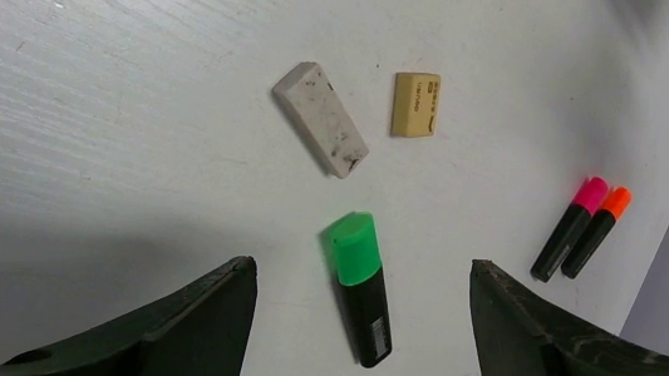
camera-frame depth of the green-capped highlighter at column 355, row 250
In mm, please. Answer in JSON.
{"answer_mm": 252}

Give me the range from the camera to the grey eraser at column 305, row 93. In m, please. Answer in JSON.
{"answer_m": 0.207}

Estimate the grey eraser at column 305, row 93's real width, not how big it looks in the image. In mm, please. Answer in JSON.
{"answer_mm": 22}

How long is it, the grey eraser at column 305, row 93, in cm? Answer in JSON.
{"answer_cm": 5.4}

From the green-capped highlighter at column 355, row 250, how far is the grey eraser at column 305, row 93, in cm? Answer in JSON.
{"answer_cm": 8.5}

